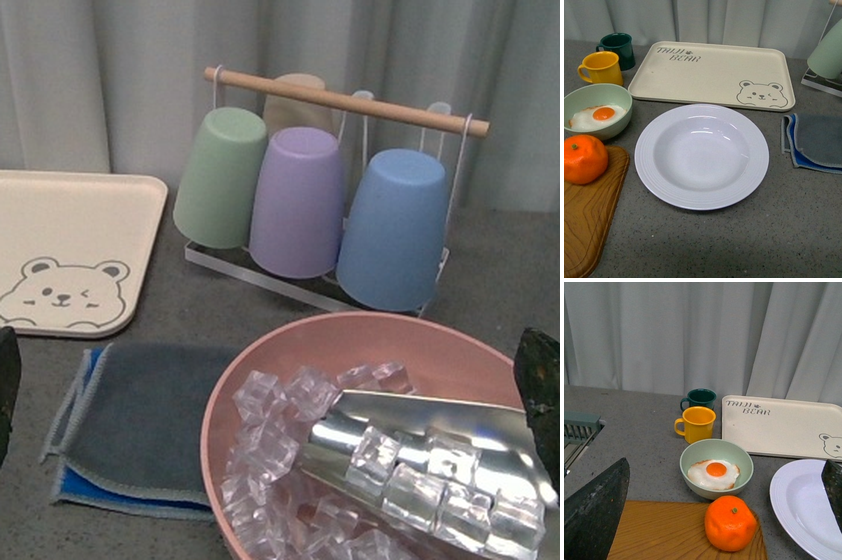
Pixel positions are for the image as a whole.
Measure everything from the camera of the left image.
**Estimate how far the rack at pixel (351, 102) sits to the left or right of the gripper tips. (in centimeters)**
11cm right

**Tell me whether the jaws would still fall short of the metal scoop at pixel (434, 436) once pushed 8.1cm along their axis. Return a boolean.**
true

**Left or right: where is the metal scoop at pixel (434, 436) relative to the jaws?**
right

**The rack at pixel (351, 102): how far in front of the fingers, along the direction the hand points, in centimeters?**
about 41cm

